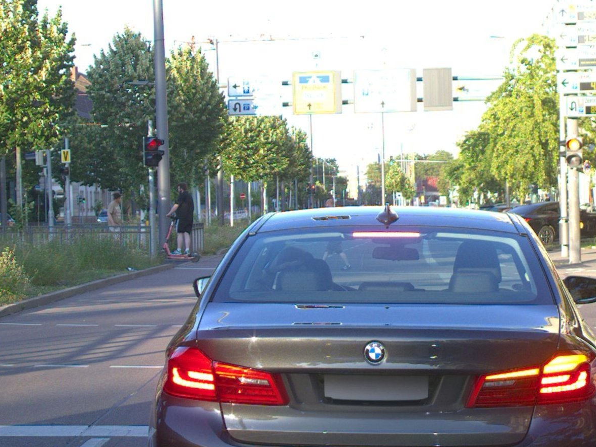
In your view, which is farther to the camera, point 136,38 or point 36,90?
point 136,38

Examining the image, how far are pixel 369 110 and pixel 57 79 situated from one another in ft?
135

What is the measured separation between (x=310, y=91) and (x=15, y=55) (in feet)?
142

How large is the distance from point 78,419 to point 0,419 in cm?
54

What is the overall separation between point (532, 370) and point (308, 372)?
78 centimetres

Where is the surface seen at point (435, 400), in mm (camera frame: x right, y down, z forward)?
(481, 614, 6072)

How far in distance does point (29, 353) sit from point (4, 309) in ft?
17.8

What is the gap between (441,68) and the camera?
76.4m

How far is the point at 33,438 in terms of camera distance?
1105 cm

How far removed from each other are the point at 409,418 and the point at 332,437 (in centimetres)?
28

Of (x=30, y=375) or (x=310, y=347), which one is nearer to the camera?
(x=310, y=347)

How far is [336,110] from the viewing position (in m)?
76.7

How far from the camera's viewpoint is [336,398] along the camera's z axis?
6.18 metres

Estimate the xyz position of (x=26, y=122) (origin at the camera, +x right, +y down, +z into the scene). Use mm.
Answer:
(-5675, -2095, 36362)

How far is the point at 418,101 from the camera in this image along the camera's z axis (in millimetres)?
76358

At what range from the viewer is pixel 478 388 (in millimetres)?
6070

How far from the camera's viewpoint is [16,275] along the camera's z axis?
23875 mm

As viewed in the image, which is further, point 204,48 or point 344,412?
point 204,48

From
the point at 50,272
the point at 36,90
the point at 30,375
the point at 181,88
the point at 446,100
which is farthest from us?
the point at 446,100

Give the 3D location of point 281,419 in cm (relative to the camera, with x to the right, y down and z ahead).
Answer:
(-6, 68, 610)

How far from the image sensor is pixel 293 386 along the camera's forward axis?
612cm

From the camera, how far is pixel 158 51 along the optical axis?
175ft

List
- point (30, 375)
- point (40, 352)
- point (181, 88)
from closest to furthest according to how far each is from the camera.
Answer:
1. point (30, 375)
2. point (40, 352)
3. point (181, 88)
